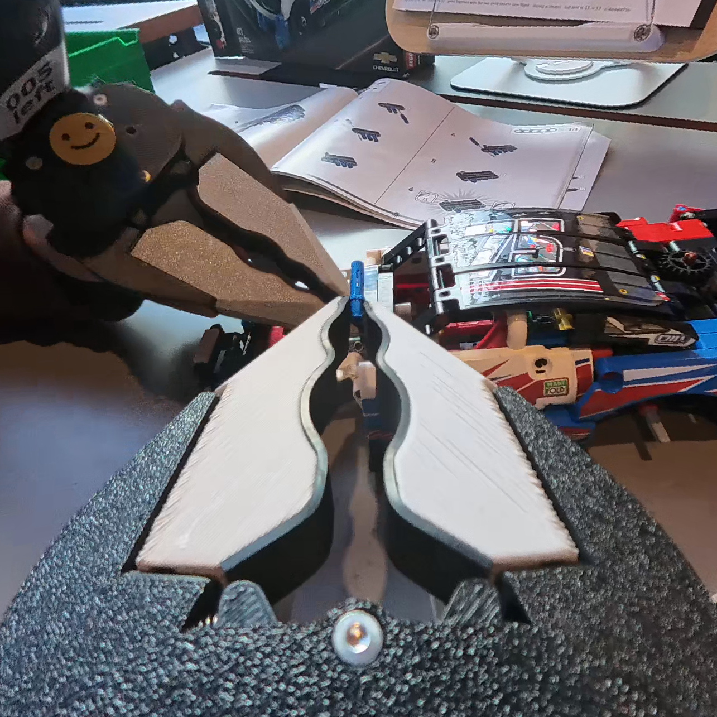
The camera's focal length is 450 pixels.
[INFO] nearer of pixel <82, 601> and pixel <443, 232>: Pixel <82, 601>.
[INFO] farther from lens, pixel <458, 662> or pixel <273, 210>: Pixel <273, 210>.
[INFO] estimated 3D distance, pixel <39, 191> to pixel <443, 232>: 17.5 centimetres.
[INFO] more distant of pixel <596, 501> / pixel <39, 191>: Pixel <39, 191>.
